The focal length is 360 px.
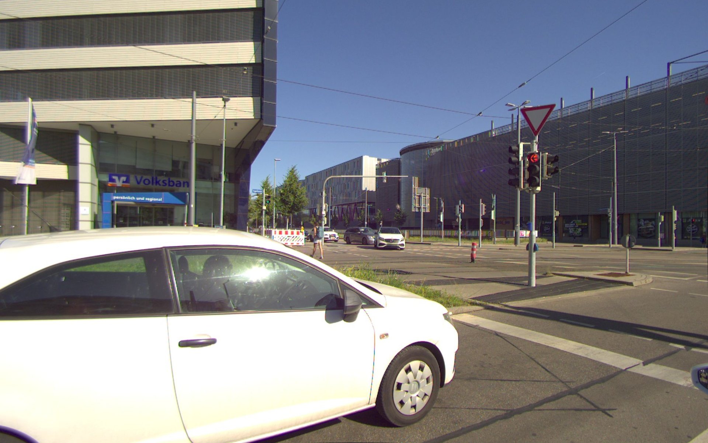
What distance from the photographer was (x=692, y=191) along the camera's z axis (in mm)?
49737

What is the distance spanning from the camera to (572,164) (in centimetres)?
6427

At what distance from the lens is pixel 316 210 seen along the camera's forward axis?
28026 mm

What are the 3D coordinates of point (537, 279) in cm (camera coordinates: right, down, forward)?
(482, 141, 967)

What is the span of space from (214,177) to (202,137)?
11.7 feet

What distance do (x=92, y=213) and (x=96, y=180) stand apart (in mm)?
2499

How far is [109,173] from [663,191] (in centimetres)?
6838

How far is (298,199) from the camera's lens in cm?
3551

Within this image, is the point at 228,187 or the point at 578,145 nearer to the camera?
the point at 228,187

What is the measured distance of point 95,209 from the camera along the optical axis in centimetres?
2874

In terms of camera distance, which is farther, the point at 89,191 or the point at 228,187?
the point at 228,187

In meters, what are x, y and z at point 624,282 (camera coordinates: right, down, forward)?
(6.91, 1.45, 9.38)

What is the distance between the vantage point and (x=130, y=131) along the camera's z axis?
1151 inches

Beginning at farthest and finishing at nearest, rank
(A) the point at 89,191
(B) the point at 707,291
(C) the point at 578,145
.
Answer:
(C) the point at 578,145 → (A) the point at 89,191 → (B) the point at 707,291

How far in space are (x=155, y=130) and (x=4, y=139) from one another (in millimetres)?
10415

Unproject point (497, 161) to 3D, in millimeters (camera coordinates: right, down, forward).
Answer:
(30555, -12988, 78689)

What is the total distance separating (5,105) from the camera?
26.4m

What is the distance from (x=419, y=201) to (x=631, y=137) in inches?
1779

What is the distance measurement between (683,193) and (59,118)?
7125 centimetres

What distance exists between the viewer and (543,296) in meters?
7.44

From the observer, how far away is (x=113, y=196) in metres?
27.3

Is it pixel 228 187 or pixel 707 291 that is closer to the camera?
pixel 707 291

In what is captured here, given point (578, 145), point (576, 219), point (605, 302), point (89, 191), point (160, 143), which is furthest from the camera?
point (578, 145)
